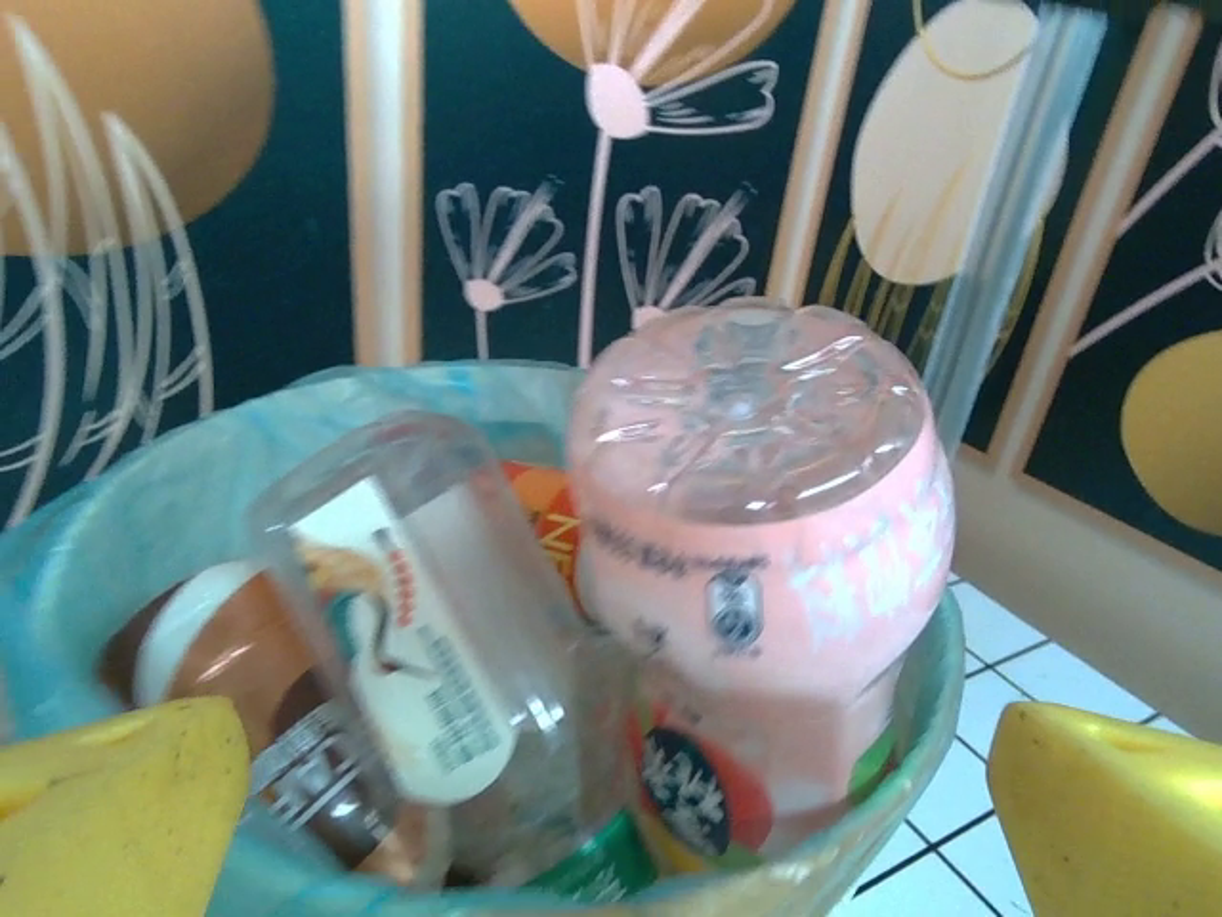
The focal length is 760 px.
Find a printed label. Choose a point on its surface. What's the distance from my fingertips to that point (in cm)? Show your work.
Where the fingertips would meet: at (618, 737), depth ≈ 9.4 cm
Printed label: at (440, 721), depth ≈ 17.4 cm
Forward = object depth - fingertip depth = 17.4 - 9.4 = 8.0 cm
Right of the fingertips ≈ -4.0 cm
Down from the fingertips ≈ 2.5 cm
Total distance = √(forward² + right² + down²) = √(8.0² + (-4.0)² + 2.5²) = 9.3 cm
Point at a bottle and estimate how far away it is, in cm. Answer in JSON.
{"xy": [430, 600], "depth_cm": 18.2}
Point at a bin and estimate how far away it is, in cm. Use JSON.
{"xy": [159, 516], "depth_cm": 24.5}
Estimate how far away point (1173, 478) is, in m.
0.67
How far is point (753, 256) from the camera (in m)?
0.64
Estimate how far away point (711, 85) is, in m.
0.55
